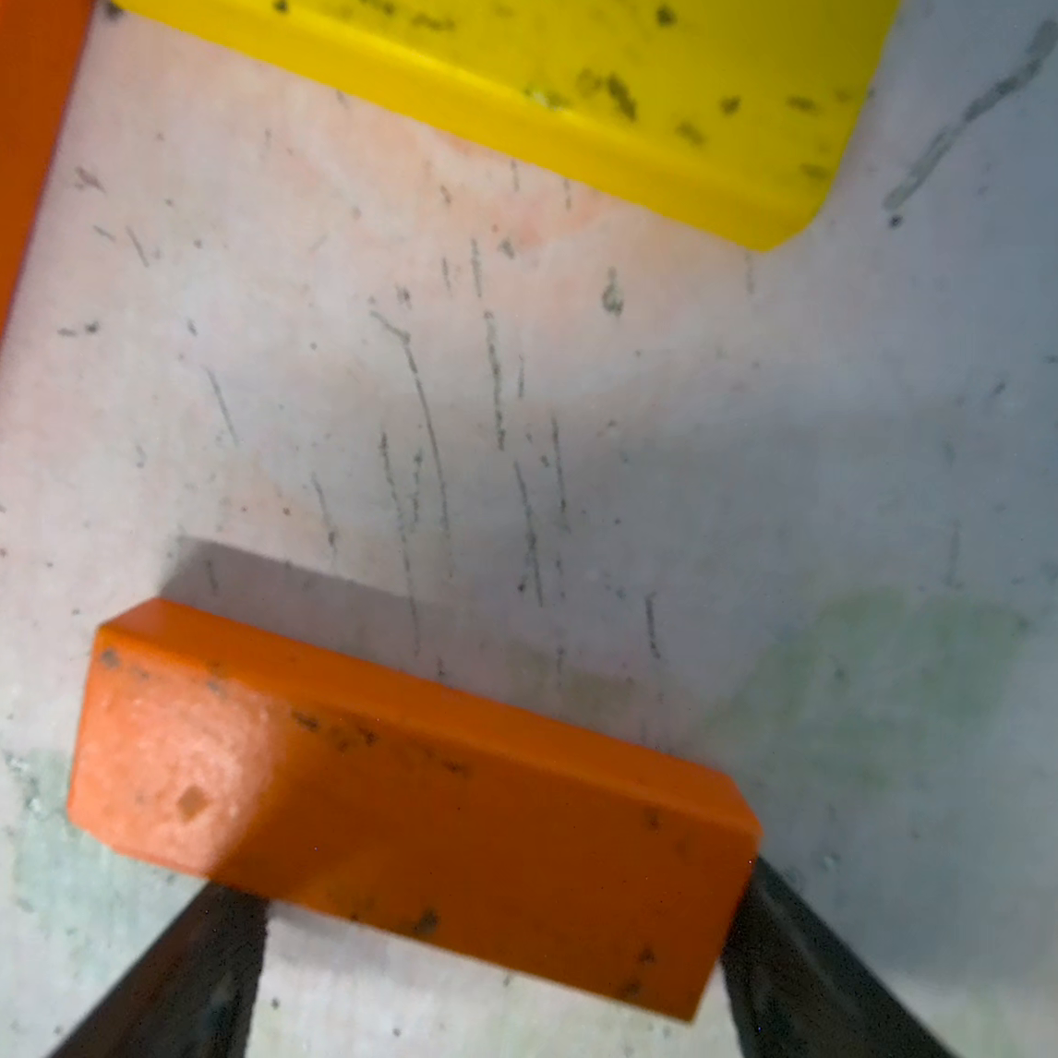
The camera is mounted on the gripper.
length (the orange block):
8.6 centimetres
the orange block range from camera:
7.8 centimetres
